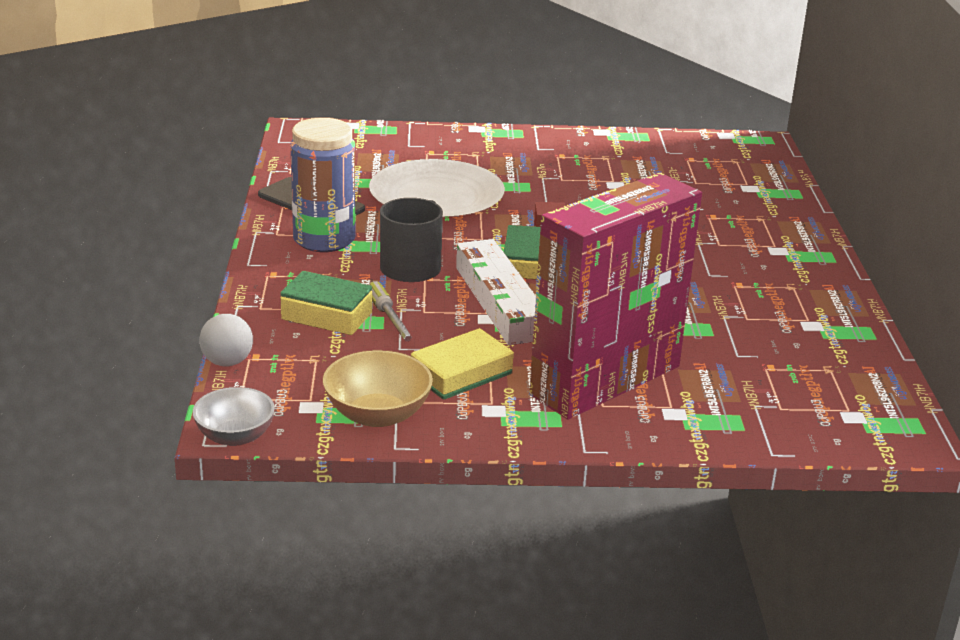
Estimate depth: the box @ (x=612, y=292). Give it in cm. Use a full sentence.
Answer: From the lens, the box @ (x=612, y=292) is about 142 centimetres away.
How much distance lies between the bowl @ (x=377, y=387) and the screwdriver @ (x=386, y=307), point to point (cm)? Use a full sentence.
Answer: As the crow flies, the bowl @ (x=377, y=387) to the screwdriver @ (x=386, y=307) is 16 centimetres.
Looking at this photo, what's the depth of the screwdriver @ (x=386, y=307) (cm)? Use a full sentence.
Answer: Seen from the camera, the screwdriver @ (x=386, y=307) lies at a depth of 162 centimetres.
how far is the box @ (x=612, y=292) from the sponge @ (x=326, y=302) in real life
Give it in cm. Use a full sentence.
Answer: The Euclidean distance from the sponge @ (x=326, y=302) to the box @ (x=612, y=292) measures 35 centimetres.
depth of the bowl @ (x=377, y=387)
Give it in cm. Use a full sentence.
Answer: The range from the camera to the bowl @ (x=377, y=387) is 149 centimetres.
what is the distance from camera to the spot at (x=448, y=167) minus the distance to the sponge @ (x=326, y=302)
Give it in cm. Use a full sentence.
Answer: Behind the sponge @ (x=326, y=302), at a greater camera distance, sits the spot at (x=448, y=167), by 39 centimetres.
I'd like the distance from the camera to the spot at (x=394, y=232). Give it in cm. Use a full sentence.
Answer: The camera is separated from the spot at (x=394, y=232) by 168 centimetres.
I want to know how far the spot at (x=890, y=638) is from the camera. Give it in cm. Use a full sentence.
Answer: The z-distance from the camera to the spot at (x=890, y=638) is 166 centimetres.
